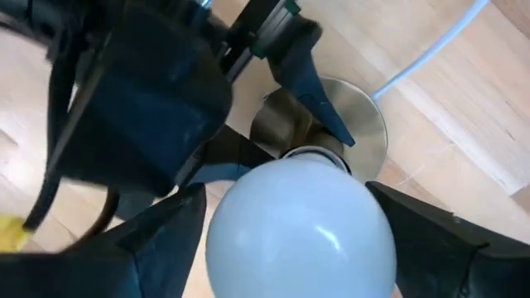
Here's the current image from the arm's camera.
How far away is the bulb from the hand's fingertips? around 3.2 centimeters
